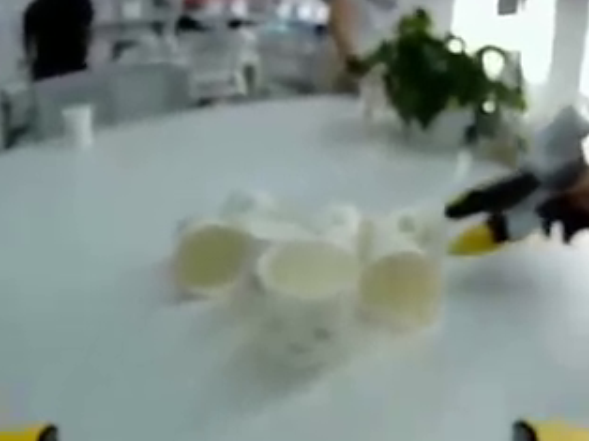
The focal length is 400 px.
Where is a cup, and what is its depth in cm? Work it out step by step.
Position in the image: (306, 276)
Endpoints: (307, 241), (307, 368)
Span in pixels = 368 - 241 = 127 px
True span: about 10.2 cm
Depth = focal length * true span / span in pixels = 400 * 10.2 / 127 = 32.1 cm
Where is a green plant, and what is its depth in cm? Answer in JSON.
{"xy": [432, 77], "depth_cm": 74.0}
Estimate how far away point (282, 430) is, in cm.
26.2
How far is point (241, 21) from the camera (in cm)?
474.7
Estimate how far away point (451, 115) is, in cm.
80.9
